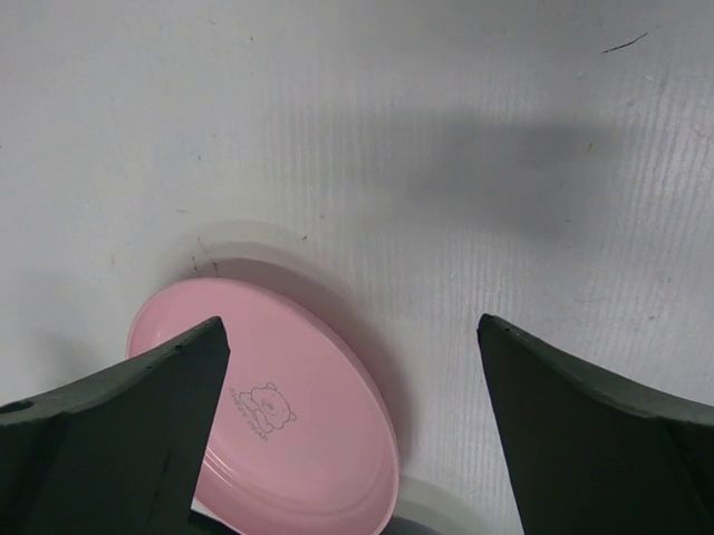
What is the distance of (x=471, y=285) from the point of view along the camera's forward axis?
0.205 metres

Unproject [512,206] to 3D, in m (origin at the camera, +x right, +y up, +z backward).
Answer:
(0.066, 0.029, -0.186)

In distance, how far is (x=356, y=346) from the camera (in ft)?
0.801

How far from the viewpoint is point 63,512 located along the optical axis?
69 mm

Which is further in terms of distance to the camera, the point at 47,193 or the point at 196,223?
the point at 47,193

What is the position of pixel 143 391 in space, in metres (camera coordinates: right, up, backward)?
(-0.046, -0.025, -0.092)

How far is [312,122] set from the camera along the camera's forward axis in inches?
8.24

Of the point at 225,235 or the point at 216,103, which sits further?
the point at 225,235

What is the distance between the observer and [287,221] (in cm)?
23.4

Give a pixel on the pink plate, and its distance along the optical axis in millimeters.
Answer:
[301,424], 277 millimeters

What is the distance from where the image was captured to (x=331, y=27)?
190 millimetres

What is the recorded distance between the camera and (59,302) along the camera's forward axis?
1.143ft

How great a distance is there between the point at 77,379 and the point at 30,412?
1.205 ft

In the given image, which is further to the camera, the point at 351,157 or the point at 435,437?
the point at 435,437

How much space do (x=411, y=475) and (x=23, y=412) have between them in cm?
23.0

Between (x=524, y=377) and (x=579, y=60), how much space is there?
0.401 feet

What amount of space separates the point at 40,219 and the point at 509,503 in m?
0.371

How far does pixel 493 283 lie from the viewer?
20.1 centimetres
